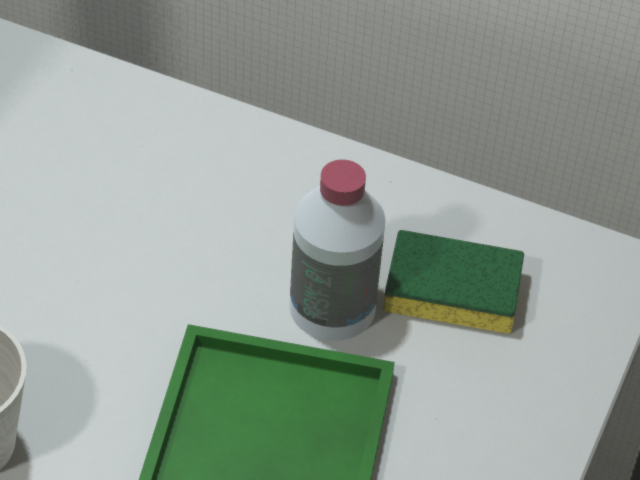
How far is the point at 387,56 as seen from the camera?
1512 millimetres

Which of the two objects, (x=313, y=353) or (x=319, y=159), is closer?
(x=313, y=353)

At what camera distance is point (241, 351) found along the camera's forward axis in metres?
1.216

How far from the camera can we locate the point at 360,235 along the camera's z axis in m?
1.162

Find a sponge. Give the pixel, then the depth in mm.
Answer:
(454, 281), 1240 mm

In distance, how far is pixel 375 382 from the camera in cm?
120.5

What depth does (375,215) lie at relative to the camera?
117.1cm

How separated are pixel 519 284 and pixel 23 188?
1.242 ft

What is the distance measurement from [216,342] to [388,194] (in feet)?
0.654

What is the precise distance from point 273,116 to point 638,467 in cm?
98.7

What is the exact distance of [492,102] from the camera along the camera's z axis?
1.498 meters

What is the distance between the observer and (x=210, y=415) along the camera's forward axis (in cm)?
118.0

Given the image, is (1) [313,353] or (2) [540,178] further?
(2) [540,178]

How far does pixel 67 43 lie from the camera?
56.04 inches

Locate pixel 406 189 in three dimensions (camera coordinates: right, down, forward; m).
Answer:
(0.066, -0.039, 1.333)

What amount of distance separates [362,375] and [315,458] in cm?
7.7

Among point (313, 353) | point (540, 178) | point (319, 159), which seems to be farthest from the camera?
point (540, 178)

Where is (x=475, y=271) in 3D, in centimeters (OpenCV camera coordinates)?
(11.1, 2.2, 124.7)
